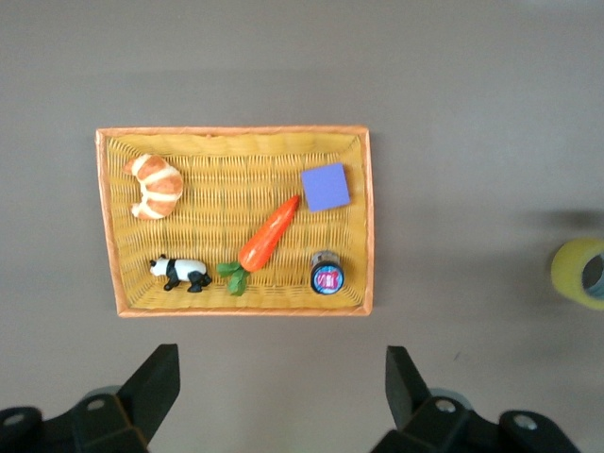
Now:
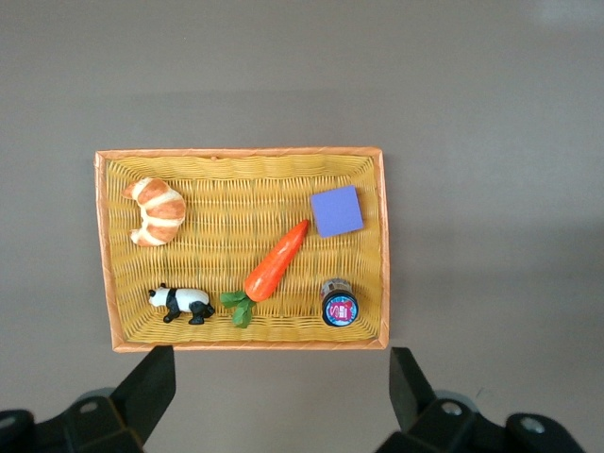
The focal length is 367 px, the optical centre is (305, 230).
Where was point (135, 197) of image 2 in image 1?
[135, 173]
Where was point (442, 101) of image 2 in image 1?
[428, 81]
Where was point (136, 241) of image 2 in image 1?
[137, 214]
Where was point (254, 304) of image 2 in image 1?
[248, 274]
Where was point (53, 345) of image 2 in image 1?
[62, 311]
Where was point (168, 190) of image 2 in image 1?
[166, 166]
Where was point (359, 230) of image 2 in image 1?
[346, 205]
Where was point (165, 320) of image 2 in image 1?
[166, 288]
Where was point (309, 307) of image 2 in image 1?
[299, 276]
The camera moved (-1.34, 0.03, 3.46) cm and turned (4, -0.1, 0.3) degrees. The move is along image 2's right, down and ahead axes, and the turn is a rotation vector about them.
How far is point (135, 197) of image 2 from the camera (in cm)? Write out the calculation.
Match in image 1: (135, 173)
Lens distortion: small
Corrected for the turn = (135, 173) rotated by (-4, 0.1, -0.3) degrees = (137, 200)
Disparity in y = 200 - 197 = 3 px, too small to triangulate
Depth by eye ≈ 51.0 cm
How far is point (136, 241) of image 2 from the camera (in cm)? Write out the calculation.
Match in image 1: (137, 214)
Lens distortion: small
Corrected for the turn = (137, 214) rotated by (-4, 0.1, -0.3) degrees = (138, 241)
Disparity in x = 138 - 136 = 2 px, too small to triangulate
Depth by eye ≈ 52.4 cm
